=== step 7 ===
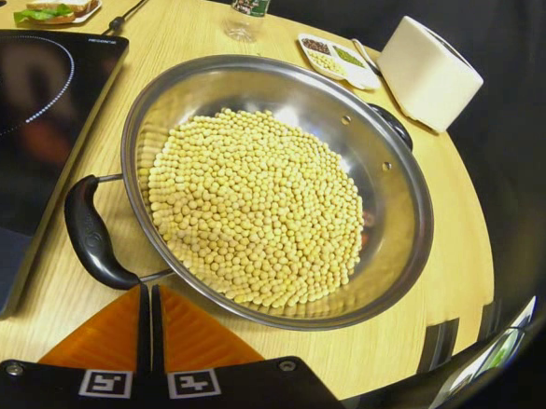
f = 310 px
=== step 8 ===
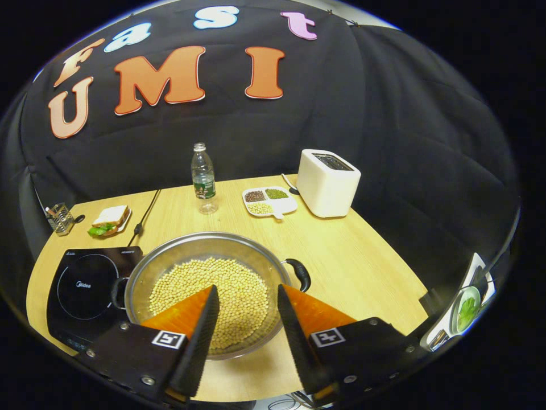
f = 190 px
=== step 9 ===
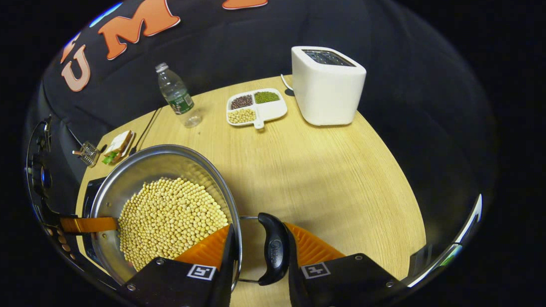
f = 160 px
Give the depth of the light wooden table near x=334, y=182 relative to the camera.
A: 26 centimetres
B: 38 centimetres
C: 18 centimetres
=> A: 26 centimetres
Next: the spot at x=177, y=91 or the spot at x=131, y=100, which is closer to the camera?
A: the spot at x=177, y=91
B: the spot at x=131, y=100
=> A: the spot at x=177, y=91
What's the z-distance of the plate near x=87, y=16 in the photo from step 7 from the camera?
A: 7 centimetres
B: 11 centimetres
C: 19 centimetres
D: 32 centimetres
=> D: 32 centimetres
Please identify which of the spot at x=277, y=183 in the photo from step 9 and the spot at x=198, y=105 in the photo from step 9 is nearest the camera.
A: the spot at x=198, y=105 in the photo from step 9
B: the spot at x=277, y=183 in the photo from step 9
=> B: the spot at x=277, y=183 in the photo from step 9
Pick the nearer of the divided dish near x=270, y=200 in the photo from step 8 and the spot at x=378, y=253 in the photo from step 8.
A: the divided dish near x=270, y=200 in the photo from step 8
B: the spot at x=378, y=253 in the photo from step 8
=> B: the spot at x=378, y=253 in the photo from step 8
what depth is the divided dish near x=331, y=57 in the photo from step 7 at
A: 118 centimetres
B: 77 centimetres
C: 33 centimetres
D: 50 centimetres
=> D: 50 centimetres
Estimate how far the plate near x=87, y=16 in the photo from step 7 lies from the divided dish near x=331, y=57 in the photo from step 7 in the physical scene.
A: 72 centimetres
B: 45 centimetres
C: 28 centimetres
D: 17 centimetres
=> B: 45 centimetres
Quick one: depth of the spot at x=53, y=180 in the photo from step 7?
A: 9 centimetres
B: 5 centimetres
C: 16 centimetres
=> C: 16 centimetres
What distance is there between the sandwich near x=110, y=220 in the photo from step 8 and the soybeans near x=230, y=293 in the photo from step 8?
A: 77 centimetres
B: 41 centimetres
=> B: 41 centimetres
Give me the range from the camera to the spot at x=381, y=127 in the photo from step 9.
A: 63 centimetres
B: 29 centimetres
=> A: 63 centimetres
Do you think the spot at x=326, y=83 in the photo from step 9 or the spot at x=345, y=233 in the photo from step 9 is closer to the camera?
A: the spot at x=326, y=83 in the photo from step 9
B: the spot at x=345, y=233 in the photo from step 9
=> B: the spot at x=345, y=233 in the photo from step 9
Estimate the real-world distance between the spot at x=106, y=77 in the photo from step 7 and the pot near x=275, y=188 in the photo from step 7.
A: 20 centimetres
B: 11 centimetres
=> A: 20 centimetres
